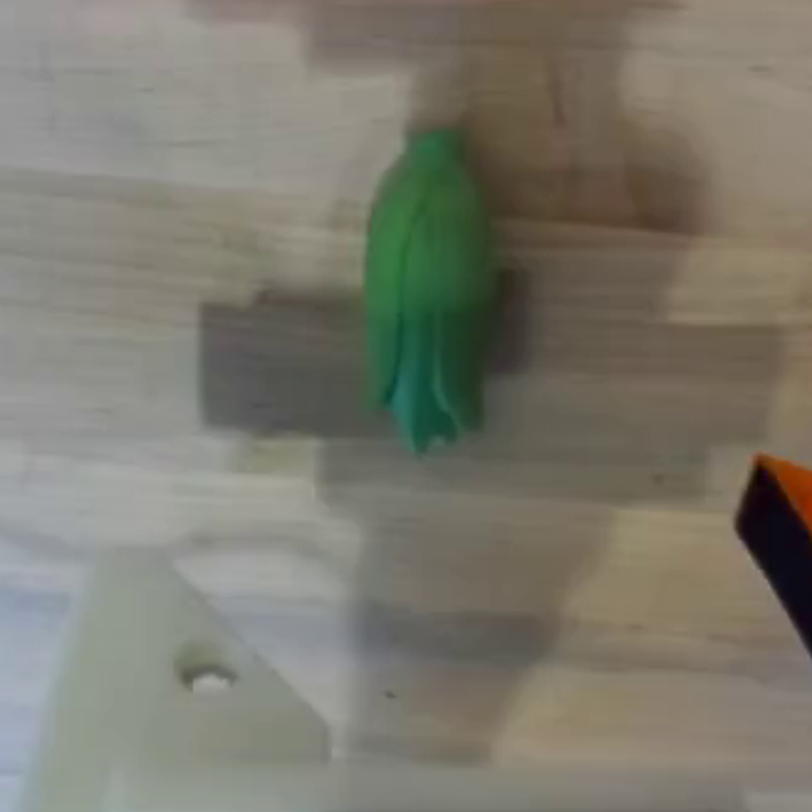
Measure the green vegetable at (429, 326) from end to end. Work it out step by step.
Physical size ≈ 8.8 cm
Endpoints: (429, 132), (429, 446)
Size in pixels = 446 − 132 = 314 px
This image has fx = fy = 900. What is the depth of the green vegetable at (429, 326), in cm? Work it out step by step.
Depth = focal length × physical size ÷ size in pixels = 900 × 8.8 ÷ 314 = 25.2 cm
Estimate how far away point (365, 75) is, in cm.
25.9
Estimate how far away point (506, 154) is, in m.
0.266
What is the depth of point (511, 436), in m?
0.298
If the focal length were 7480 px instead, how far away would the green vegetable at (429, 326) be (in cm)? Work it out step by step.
Depth = focal length × physical size ÷ size in pixels = 7480 × 8.8 ÷ 314 = 209.6 cm
